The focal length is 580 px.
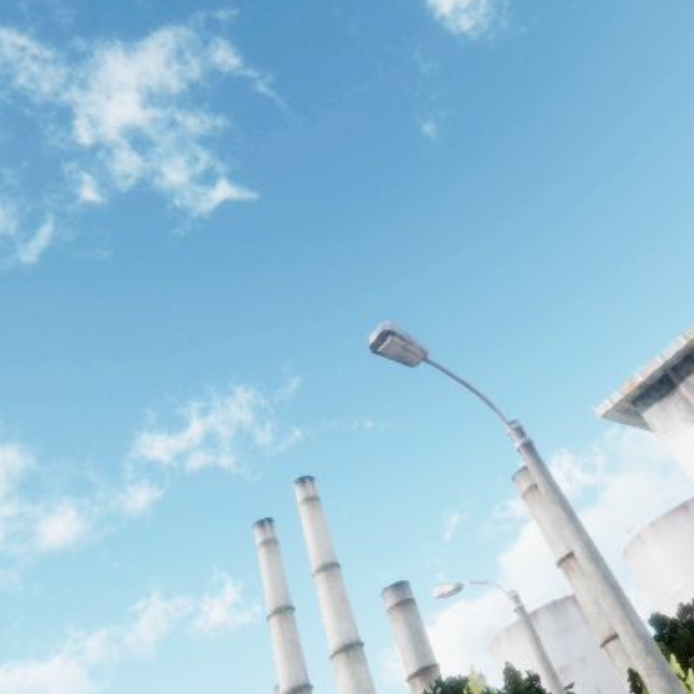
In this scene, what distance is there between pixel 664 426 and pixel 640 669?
579 cm

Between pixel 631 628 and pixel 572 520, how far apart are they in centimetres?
140

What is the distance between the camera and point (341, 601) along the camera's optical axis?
4836 cm

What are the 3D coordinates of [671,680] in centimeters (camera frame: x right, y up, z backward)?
(371, -373, -659)

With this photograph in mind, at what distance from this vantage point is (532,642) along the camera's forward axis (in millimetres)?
14809

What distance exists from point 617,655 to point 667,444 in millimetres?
78436

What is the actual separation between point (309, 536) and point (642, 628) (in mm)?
47363

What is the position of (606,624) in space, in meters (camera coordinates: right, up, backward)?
(34.34, -35.74, -76.13)

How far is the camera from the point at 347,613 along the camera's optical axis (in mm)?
47784

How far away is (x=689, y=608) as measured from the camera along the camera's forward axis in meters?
31.4

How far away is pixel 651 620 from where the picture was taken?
33.4 meters

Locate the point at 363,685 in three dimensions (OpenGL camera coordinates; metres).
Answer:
(1.59, -23.88, -44.40)

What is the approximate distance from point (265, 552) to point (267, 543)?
2.62ft

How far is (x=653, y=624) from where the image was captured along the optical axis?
33.3m

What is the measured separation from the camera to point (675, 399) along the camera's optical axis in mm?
11186

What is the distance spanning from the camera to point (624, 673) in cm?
7338

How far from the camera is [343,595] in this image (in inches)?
1921
